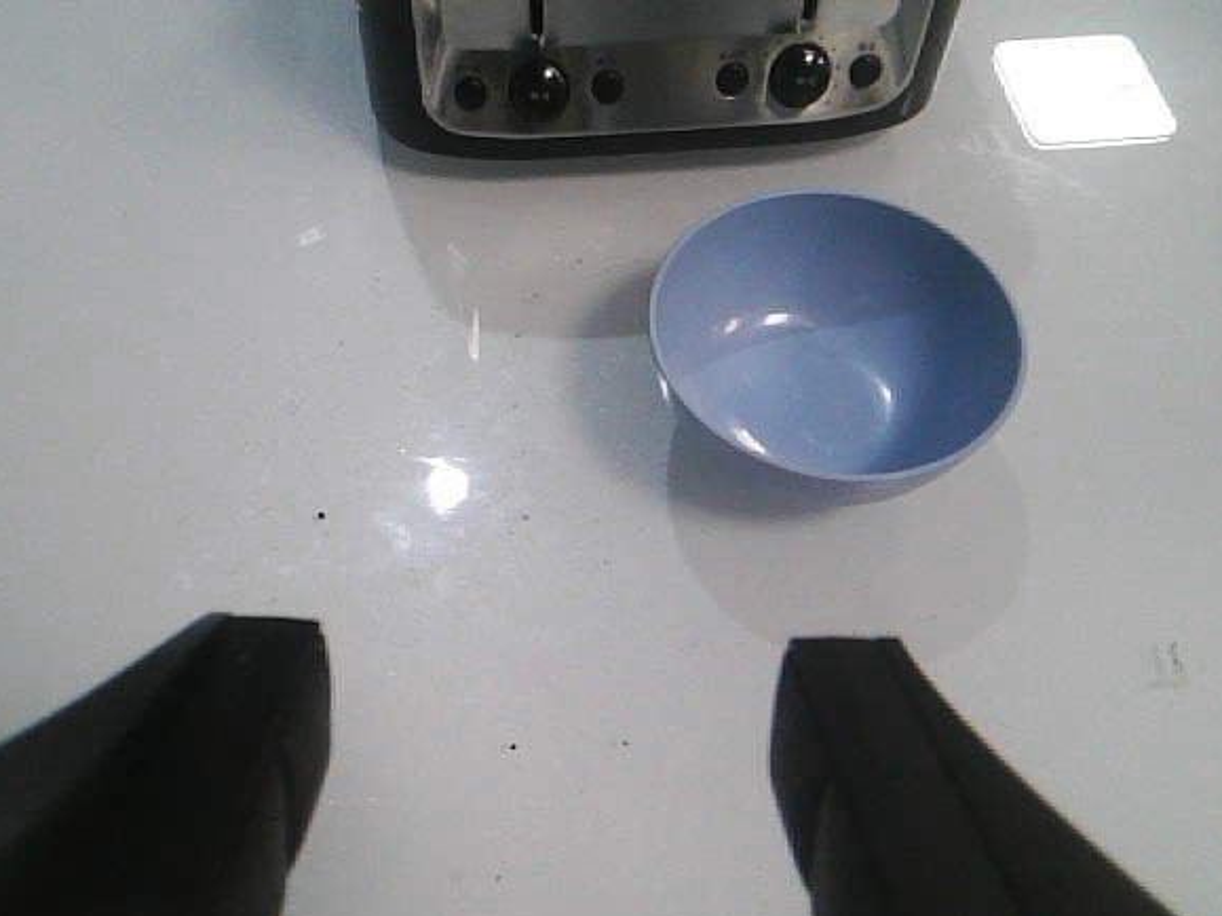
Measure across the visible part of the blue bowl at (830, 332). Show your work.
Physical size ~ 13.3 cm
Opposite edges: (656, 277), (1017, 397)
Size in pixels = sqrt((1017 - 656)**2 + (397 - 277)**2) = 380 px
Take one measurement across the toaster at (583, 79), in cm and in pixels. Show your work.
Physical size ~ 25.3 cm
Opposite edges: (368, 79), (933, 79)
Size in pixels = 933 - 368 = 565 px
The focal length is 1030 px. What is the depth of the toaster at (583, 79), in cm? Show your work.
Distance from the camera = focal length * physical size / size in pixels = 1030 * 25.3 / 565 = 46.1 cm
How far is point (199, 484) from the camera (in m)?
0.402
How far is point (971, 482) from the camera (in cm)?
40.5
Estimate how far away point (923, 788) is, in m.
0.086
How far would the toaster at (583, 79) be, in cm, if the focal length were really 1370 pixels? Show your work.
Distance from the camera = focal length * physical size / size in pixels = 1370 * 25.3 / 565 = 61.3 cm
